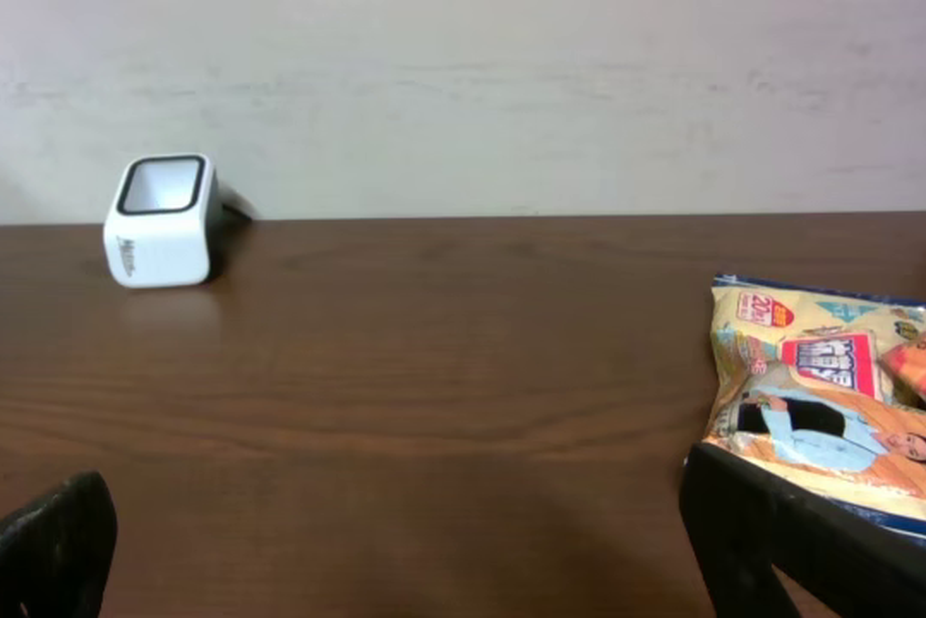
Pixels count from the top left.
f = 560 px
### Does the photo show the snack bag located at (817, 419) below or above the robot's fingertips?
The snack bag located at (817, 419) appears above the robot's fingertips in the photo.

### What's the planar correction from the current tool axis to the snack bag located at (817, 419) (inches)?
The in-plane displacement from the gripper axis to the snack bag located at (817, 419) amounts to 8.3 inches to the right and 3.6 inches down.

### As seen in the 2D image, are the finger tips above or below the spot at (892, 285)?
In the 2D image, the finger tips are below the spot at (892, 285).

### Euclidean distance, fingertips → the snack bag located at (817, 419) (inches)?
The fingertips are 10.9 inches from the snack bag located at (817, 419).

